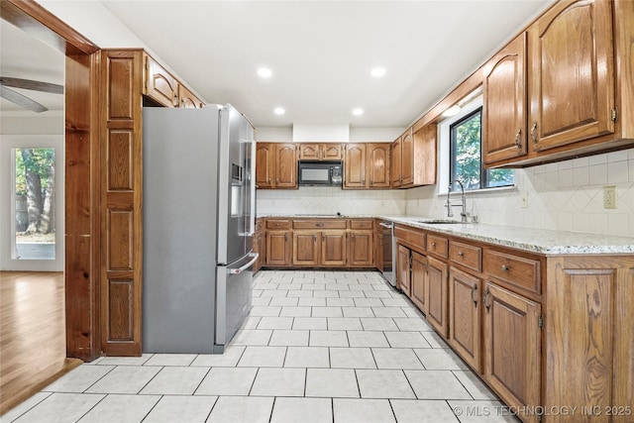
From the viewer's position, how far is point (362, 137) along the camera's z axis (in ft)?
18.1

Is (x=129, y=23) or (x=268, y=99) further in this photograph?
(x=268, y=99)

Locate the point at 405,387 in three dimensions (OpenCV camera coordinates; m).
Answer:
(0.52, 1.04, 1.71)

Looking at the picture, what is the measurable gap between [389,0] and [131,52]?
1.87 metres

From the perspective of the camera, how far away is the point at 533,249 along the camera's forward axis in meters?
1.24

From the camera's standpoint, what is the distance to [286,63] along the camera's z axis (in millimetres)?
3064

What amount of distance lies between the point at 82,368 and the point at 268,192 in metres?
3.88

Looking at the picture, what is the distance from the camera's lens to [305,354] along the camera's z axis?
2105mm

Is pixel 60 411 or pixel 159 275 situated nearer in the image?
pixel 60 411

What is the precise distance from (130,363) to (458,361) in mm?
2246

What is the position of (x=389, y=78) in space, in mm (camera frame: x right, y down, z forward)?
(844, -1539, 3369)

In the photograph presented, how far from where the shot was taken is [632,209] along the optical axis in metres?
1.48

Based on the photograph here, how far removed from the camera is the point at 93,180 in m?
1.98

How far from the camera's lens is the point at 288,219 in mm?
4828

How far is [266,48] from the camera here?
2762 millimetres

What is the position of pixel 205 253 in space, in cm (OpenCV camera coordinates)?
(-81, 30, 212)

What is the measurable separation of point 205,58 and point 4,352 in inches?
116

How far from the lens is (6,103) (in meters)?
4.39

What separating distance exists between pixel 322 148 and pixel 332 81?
5.77ft

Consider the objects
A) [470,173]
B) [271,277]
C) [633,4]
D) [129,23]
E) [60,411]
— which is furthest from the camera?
[271,277]

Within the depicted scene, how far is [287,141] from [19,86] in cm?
356

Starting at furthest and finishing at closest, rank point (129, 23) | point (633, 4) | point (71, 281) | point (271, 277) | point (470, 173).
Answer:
point (271, 277) → point (470, 173) → point (129, 23) → point (71, 281) → point (633, 4)

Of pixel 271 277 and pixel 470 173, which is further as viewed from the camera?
pixel 271 277
